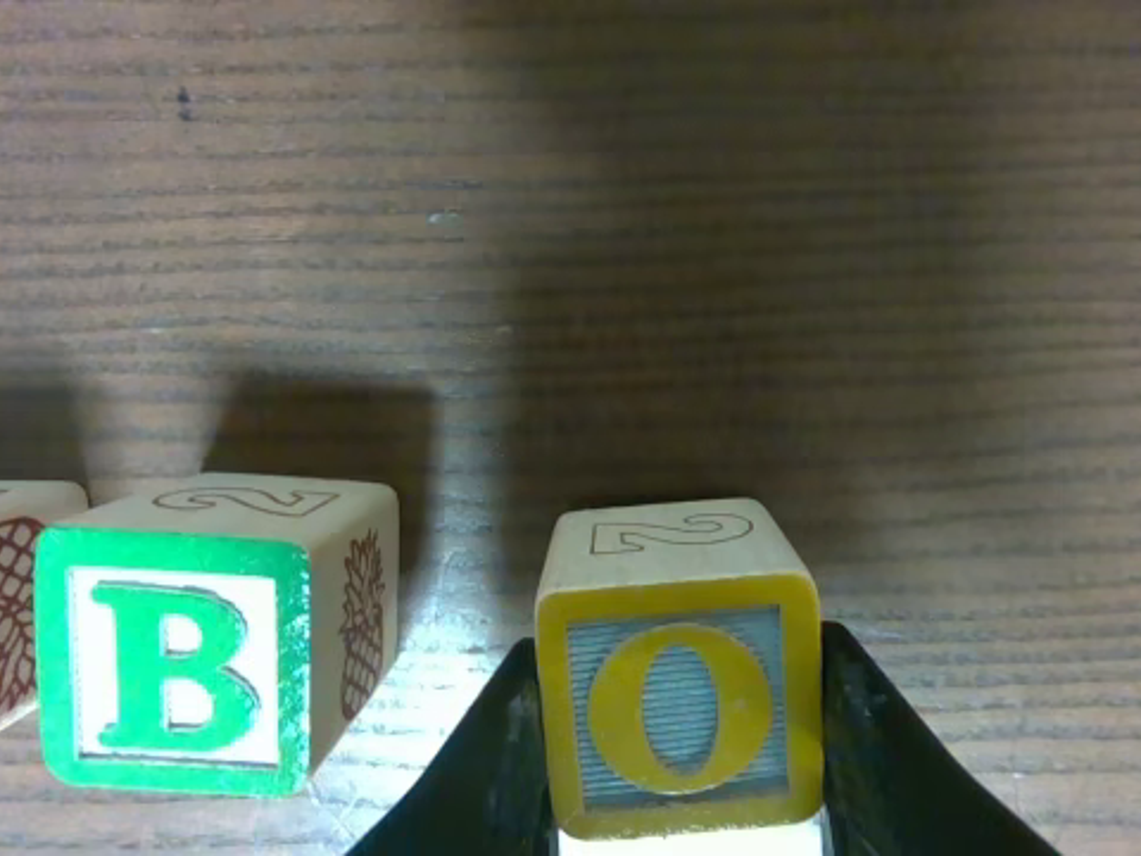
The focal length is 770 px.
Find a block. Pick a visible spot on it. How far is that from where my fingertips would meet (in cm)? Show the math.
Where the fingertips would meet: at (663, 708), depth ≈ 9.5 cm
Block: at (676, 598), depth ≈ 8.0 cm
Ahead = object depth - fingertip depth = 8.0 - 9.5 = -1.5 cm
Right of the fingertips ≈ 0.1 cm
Down from the fingertips ≈ -1.7 cm
Distance = √(ahead² + right² + down²) = √((-1.5)² + 0.1² + (-1.7)²) = 2.3 cm
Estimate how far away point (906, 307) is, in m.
0.110
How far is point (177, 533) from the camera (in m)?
0.082
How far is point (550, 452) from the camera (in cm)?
11.2
